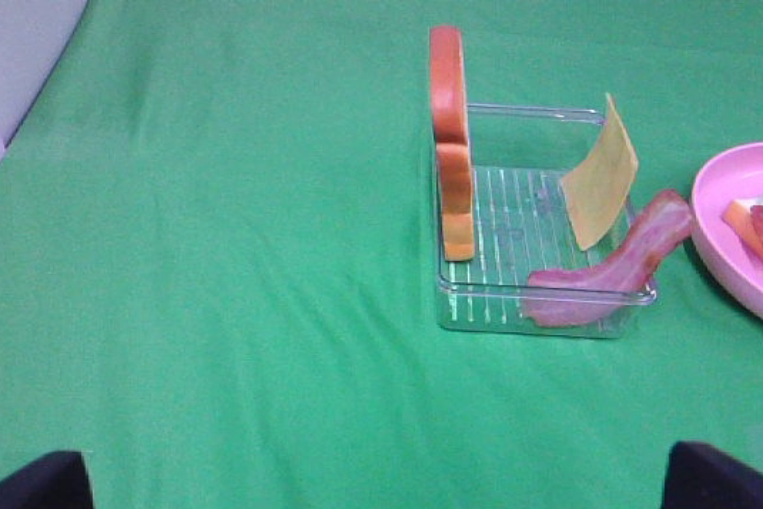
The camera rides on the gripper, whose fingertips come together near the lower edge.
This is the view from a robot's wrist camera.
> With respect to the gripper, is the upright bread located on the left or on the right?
right
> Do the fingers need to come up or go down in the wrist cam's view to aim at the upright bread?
up
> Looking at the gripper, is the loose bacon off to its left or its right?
right
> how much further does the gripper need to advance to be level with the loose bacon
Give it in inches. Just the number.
13.9
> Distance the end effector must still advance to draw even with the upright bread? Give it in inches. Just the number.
13.2
